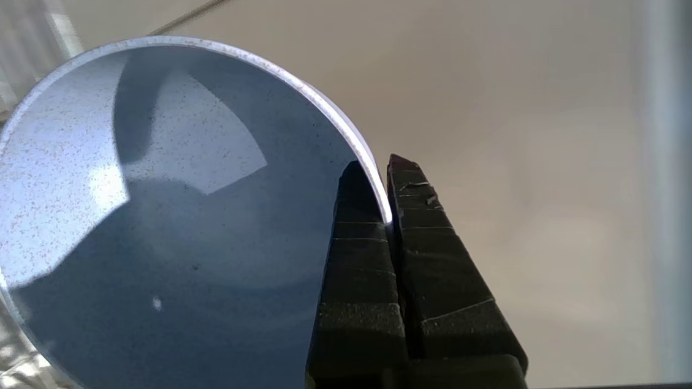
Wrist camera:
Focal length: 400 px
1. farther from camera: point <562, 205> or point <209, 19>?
Point <209, 19>.
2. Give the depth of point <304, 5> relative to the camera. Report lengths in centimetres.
23.3 cm.
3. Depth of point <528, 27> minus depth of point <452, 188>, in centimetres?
-5.6 cm.
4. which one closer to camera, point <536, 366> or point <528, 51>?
Point <528, 51>.
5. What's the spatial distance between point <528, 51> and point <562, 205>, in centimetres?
8.4 cm.
